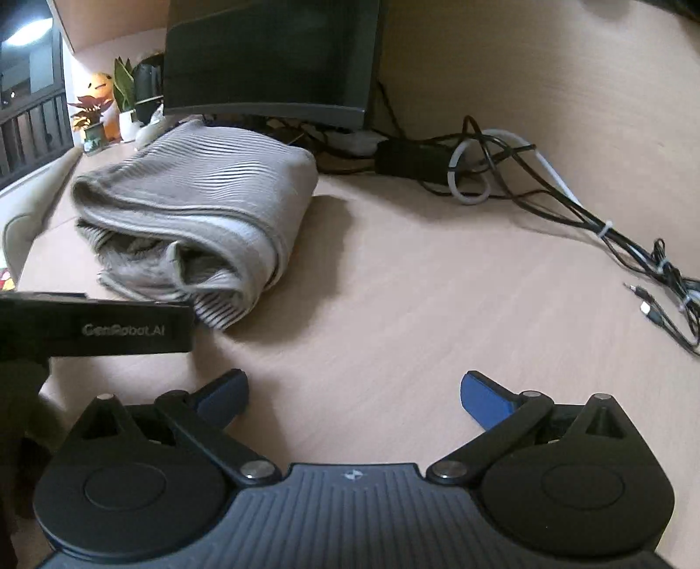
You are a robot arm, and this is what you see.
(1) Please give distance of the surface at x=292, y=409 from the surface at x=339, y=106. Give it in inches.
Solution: 8.7 inches
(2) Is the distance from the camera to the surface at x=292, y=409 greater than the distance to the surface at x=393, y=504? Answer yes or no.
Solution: yes
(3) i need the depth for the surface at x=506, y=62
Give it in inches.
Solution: 10.9 inches
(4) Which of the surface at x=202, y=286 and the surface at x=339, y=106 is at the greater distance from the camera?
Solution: the surface at x=339, y=106
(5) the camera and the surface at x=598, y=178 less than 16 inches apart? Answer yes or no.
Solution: yes
